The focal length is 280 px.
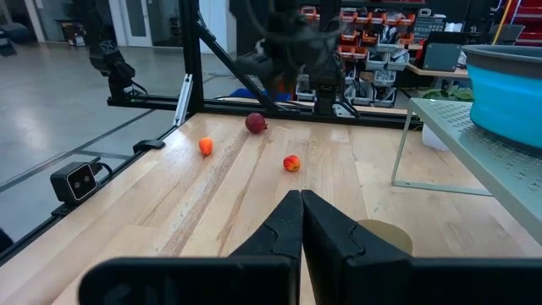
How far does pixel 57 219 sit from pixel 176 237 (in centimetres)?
17.3

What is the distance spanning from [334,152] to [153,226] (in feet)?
1.24

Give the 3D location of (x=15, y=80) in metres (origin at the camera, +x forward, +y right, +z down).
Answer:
(4.121, -3.908, -1.126)

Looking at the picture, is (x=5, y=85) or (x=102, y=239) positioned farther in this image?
(x=5, y=85)

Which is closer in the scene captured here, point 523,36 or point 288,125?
point 288,125

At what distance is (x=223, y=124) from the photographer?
0.71 meters

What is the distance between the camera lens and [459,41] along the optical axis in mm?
2004

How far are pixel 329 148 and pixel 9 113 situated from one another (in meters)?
3.82

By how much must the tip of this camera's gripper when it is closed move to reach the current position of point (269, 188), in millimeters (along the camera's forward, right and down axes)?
(345, -15, 37)

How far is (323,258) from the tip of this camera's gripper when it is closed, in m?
0.04

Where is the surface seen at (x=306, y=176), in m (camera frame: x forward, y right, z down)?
(0.491, 0.061, 0.039)

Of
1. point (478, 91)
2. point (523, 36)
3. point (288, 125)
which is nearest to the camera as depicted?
point (478, 91)

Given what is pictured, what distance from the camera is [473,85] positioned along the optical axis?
272 millimetres

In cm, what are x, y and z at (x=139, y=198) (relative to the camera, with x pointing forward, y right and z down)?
(41.6, -20.3, 6.7)

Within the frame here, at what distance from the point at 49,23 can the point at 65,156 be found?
4.47 metres

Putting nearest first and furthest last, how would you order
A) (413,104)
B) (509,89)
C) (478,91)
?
(509,89)
(478,91)
(413,104)

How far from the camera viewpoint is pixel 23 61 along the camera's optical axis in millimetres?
5415

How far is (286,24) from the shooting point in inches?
15.87

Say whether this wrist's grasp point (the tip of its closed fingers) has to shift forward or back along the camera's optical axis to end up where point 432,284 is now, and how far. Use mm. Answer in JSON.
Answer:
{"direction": "back", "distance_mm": 75}

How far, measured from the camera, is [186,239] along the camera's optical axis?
344 millimetres

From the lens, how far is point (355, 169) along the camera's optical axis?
20.43 inches

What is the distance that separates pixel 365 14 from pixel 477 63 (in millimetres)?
2138

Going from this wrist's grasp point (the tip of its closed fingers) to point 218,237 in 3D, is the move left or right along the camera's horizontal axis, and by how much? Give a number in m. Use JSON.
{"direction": "left", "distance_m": 0.079}

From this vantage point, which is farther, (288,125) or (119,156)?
(119,156)

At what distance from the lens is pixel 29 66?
4978mm

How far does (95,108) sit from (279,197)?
352.7 cm

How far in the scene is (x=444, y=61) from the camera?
2.05 meters
